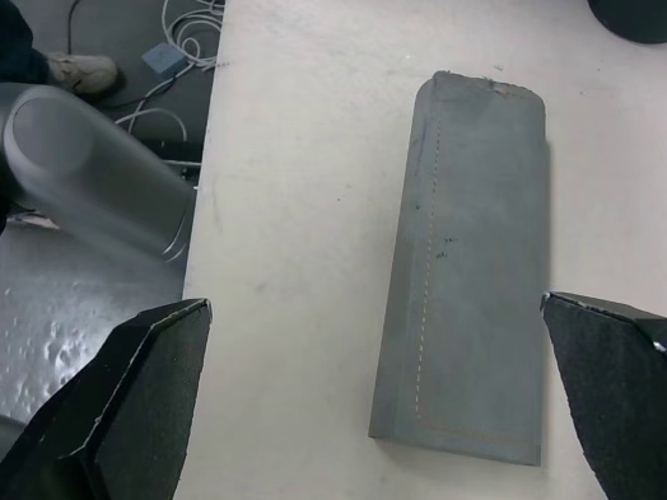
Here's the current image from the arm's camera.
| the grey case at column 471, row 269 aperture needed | 0.061 metres |
